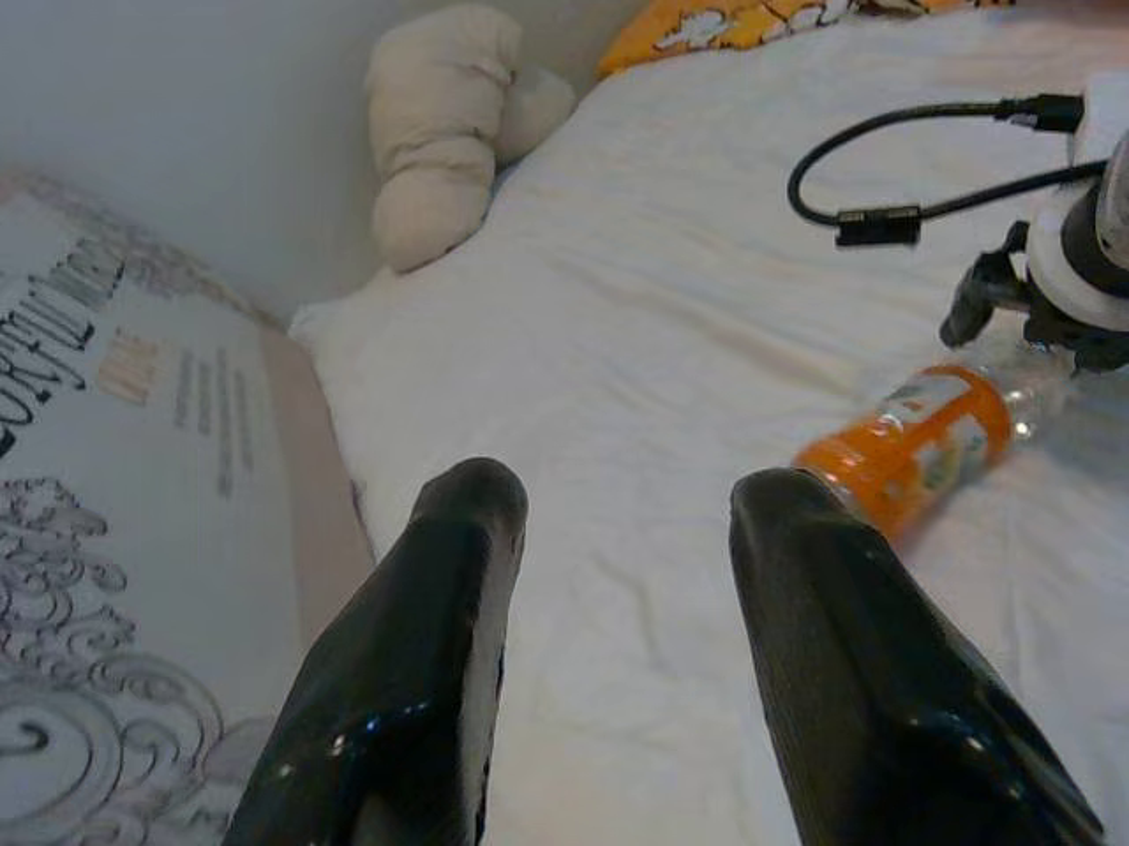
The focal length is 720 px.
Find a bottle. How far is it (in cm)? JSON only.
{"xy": [955, 418], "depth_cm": 34.5}
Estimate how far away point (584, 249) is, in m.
0.796
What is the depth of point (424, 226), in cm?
102.2
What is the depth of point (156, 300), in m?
0.822
